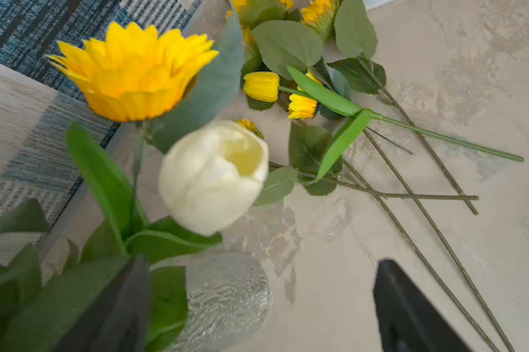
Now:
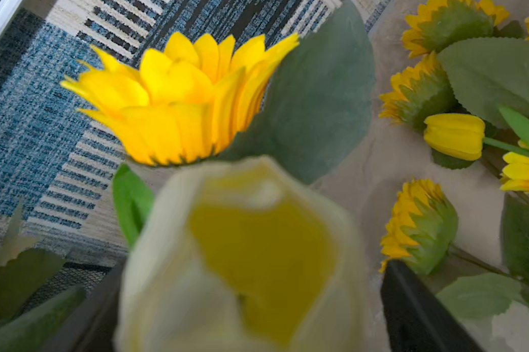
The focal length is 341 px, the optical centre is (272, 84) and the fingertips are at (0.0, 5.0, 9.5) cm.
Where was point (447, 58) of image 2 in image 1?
[257, 33]
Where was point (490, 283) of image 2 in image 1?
[283, 175]
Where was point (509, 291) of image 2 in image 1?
[292, 177]
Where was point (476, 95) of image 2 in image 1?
[274, 58]
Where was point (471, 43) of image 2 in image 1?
[272, 24]
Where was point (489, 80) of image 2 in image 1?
[282, 48]
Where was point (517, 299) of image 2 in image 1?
[296, 181]
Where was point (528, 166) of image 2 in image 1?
[302, 101]
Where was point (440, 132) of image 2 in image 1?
[254, 84]
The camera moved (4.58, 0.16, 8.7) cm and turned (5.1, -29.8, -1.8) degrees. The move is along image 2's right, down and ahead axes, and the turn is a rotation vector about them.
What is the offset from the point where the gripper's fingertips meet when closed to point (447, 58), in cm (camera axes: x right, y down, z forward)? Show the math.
Same point in image 1: (257, 33)
Lens distortion: small
Without the rotation = (257, 33) rotated by (-5.1, 29.8, 1.8) degrees = (449, 63)
Shift in y = 63 − 58 = 5 px, too small to triangulate
Depth ≈ 28.9 cm
Right of the camera ≈ 14.9 cm
Down from the camera ≈ -2.0 cm
Offset = (right, down, depth) − fingertips = (14.9, -2.0, 28.9) − (0.0, 5.0, 9.5) = (14.9, -7.0, 19.4) cm
Between the fingers? no
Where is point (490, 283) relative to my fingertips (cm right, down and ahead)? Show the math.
Same point in image 1: (283, 175)
Lens distortion: small
Without the rotation = (283, 175) rotated by (-5.1, 29.8, 1.8) degrees = (482, 232)
Shift in y = 232 − 283 = -51 px
Pixels from centre = 232 − 84 = 148 px
Depth = (focal length × move down − pixels from centre × move ahead) ÷ shift = (341 × 0.16 − 148 × 8.7) ÷ (-51) = (54.56 − 1287.6) ÷ (-51) = -1233.04 ÷ (-51) = 24.2 cm
Right of the camera ≈ 15.6 cm
Down from the camera ≈ 13.3 cm
Offset = (right, down, depth) − fingertips = (15.6, 13.3, 24.2) − (0.0, 5.0, 9.5) = (15.6, 8.3, 14.7) cm
Between the fingers? no
